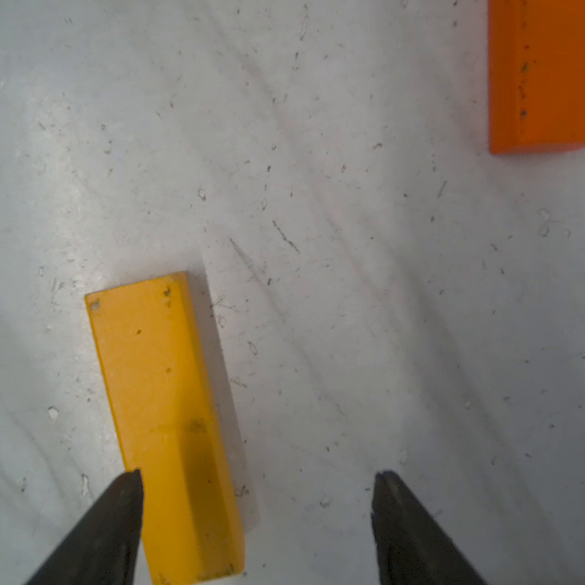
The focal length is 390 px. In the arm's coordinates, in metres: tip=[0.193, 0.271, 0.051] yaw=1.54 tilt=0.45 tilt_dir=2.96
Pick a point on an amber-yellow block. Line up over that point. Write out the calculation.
Amber-yellow block: at (165, 424)
Going straight down, the gripper lands at: (250, 427)
Gap right in the picture ≈ -0.027 m
Gap up in the picture ≈ 0.006 m
Picture right, in the arm's axes = (cos(yaw), sin(yaw)) = (cos(1.54), sin(1.54)) = (0.031, 1.000)
Picture up, in the arm's axes = (-sin(yaw), cos(yaw)) = (-1.000, 0.031)
Move = gap right × picture right + gap up × picture up = -0.027 × (0.031, 1.000) + 0.006 × (-1.000, 0.031) = (-0.007, -0.027) m
New position = tip + move = (0.193, 0.271) + (-0.007, -0.027) = (0.186, 0.244) m
Length of the move = √((-0.007)² + (-0.027)²) = 0.028 m
Lined up before moving (within 0.02 m)? 0.028 ≥ 0.02, so no
